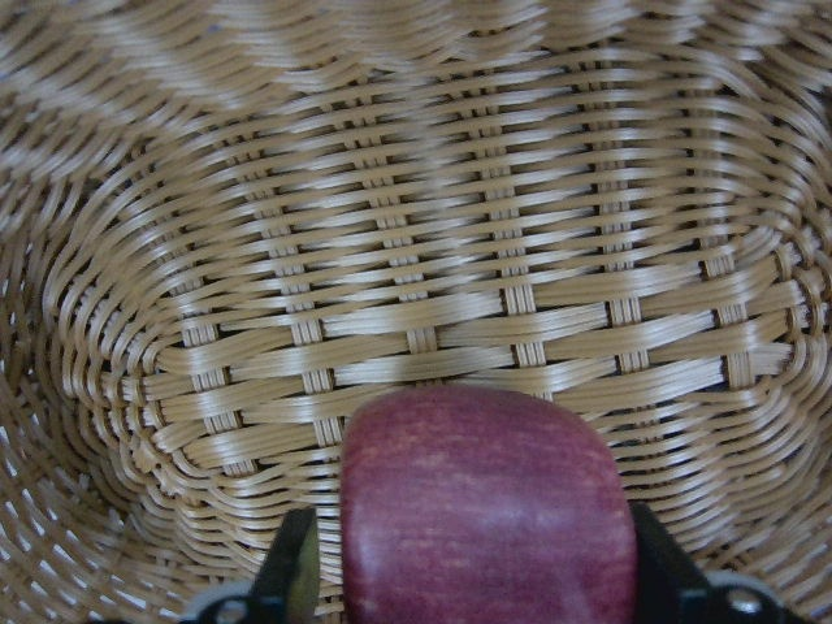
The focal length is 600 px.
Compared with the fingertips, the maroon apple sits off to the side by 0.3 centimeters to the right.
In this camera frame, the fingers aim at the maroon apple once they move up.
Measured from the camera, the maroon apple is 12.8 centimeters away.
